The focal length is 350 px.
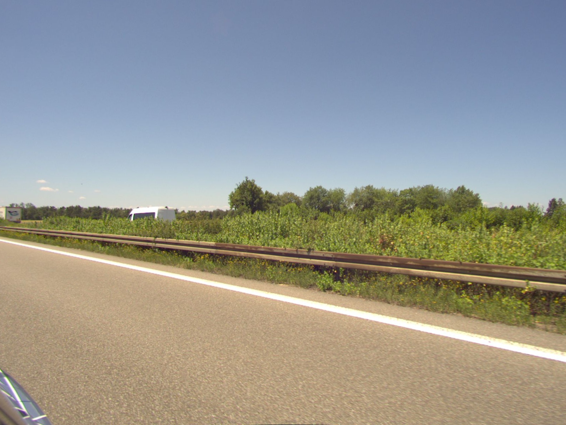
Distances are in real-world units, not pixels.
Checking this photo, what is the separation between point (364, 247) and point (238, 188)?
214 feet

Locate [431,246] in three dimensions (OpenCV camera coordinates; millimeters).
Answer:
(2690, 602, 6343)

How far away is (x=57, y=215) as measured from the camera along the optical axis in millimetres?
24448

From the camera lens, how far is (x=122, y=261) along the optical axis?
1183 cm

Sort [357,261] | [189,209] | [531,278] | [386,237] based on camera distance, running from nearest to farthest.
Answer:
1. [531,278]
2. [357,261]
3. [386,237]
4. [189,209]

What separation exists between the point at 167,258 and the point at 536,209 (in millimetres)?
29574

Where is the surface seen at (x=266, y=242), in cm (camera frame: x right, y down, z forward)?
(-42, 75, 907)

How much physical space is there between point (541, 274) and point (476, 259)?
986mm

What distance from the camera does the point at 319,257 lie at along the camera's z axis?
7.39 meters

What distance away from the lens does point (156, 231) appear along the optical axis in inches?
542

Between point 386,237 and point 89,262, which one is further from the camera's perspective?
point 89,262

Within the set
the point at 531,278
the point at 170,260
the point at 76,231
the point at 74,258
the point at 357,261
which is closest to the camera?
the point at 531,278

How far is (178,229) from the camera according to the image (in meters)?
14.1

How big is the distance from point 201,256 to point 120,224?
867 cm

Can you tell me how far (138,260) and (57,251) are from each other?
20.0 feet

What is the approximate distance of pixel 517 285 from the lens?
4.97 m

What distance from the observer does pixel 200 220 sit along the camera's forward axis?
42.4 ft

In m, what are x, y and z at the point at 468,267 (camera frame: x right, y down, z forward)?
(2.86, 0.82, 5.39)

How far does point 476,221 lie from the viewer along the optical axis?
30.3 metres

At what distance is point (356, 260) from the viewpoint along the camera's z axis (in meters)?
6.79

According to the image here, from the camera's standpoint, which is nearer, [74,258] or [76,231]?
[74,258]

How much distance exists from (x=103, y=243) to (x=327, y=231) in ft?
37.0

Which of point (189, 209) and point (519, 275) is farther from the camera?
point (189, 209)
